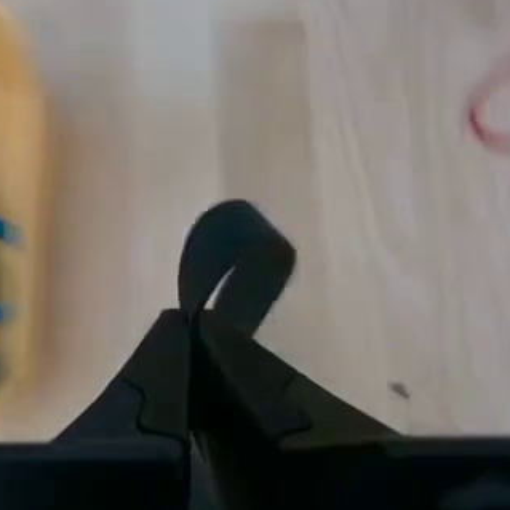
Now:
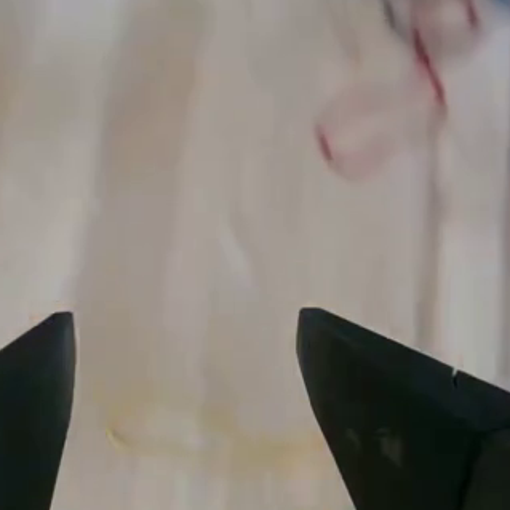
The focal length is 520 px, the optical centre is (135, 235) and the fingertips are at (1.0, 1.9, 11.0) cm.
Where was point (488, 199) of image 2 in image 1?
out of view
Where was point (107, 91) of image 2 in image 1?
[219, 133]
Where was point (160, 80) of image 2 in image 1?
[270, 108]
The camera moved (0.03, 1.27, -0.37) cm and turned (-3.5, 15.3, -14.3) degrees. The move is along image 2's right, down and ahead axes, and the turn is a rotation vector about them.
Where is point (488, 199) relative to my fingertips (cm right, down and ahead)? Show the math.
In image 1: out of view, so can't triangulate
Estimated depth ≈ 29.1 cm
Right of the camera ≈ 20.0 cm
Down from the camera ≈ -2.1 cm
From the fingertips = (right, down, depth) - fingertips = (20.0, -2.1, 29.1) - (1.0, 1.9, 11.0) = (19.0, -4.0, 18.1) cm
If I closed now, would that point be between the fingertips? no
